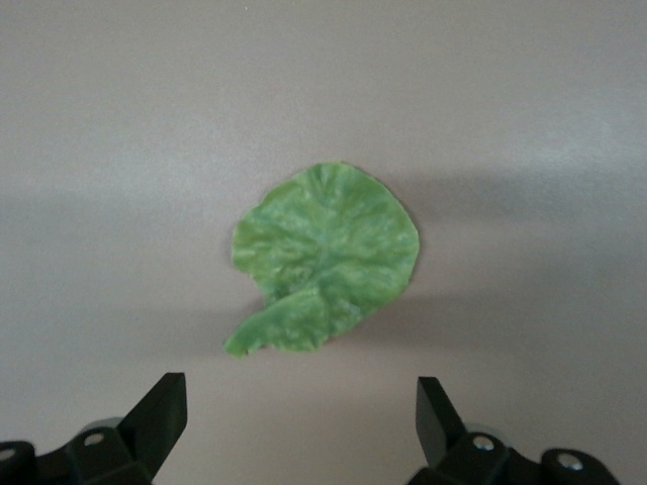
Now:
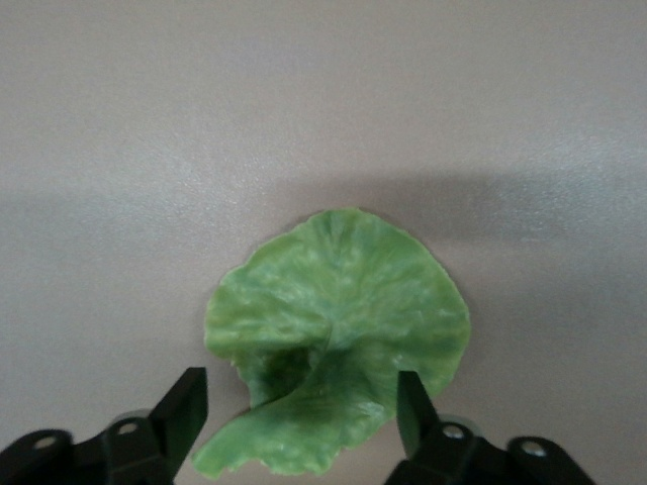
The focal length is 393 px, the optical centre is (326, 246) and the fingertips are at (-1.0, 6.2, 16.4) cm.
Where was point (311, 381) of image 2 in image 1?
[307, 285]
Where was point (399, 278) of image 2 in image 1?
[370, 212]
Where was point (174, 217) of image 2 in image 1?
[208, 171]
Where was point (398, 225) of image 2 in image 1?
[368, 174]
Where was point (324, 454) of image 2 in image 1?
[316, 337]
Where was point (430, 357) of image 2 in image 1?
[391, 269]
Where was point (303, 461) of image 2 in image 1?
[302, 342]
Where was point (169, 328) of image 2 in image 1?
[205, 250]
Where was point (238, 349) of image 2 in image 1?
[255, 264]
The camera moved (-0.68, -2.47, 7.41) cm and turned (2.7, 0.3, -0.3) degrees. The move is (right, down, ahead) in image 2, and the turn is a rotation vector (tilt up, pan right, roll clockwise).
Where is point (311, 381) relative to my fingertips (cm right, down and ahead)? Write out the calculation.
In image 1: (307, 285)
Lens distortion: small
Without the rotation = (307, 285) rotated by (-2.7, -0.3, 0.3) degrees = (305, 304)
Disparity in y = 304 - 381 = -77 px
Pixels from centre = 304 - 246 = 58 px
Depth = (focal length * move down - pixels from centre * move ahead) / disparity = (393 * (-2.47) - 58 * 7.41) / (-77) = (-970.71 - 429.78) / (-77) = -1400.49 / (-77) = 18.2 cm
Right of the camera = (x - centre x) * depth / focal length = (311 - 326) * 18.2 / 393 = -0.7 cm
Down from the camera = (y - centre y) * depth / focal length = (381 - 246) * 18.2 / 393 = 6.3 cm
Offset = (right, down, depth) - fingertips = (-0.7, 6.3, 18.2) - (-1.0, 6.2, 16.4) = (0.3, 0.1, 1.8) cm
Between the fingers? no
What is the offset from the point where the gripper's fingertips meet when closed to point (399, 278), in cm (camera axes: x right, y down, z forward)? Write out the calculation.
In image 1: (370, 212)
Lens distortion: small
Without the rotation = (370, 212) rotated by (-2.7, -0.3, 0.3) degrees = (368, 231)
Disparity in y = 231 - 278 = -47 px
Pixels from centre = 231 - 246 = -15 px
Depth = (focal length * move down - pixels from centre * move ahead) / disparity = (393 * (-2.47) - (-15) * 7.41) / (-47) = (-970.71 - (-111.15)) / (-47) = -859.56 / (-47) = 18.3 cm
Right of the camera = (x - centre x) * depth / focal length = (399 - 326) * 18.3 / 393 = 3.4 cm
Down from the camera = (y - centre y) * depth / focal length = (278 - 246) * 18.3 / 393 = 1.5 cm
Offset = (right, down, depth) - fingertips = (3.4, 1.5, 18.3) - (-1.0, 6.2, 16.4) = (4.4, -4.7, 1.9) cm
Between the fingers? no
